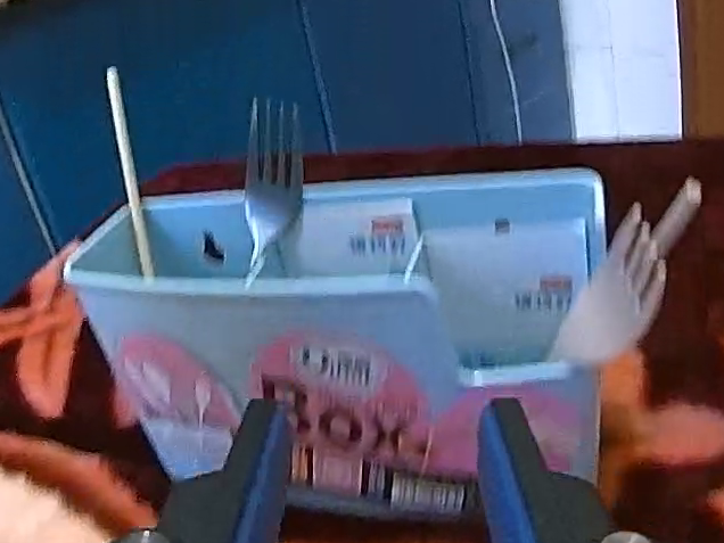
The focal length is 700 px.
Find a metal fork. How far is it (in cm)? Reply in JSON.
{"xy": [277, 167], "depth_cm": 25.9}
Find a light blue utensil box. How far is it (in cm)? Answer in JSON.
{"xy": [360, 358], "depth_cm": 21.3}
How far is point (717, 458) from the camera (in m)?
0.25
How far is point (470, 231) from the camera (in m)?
0.25
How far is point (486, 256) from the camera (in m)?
0.25
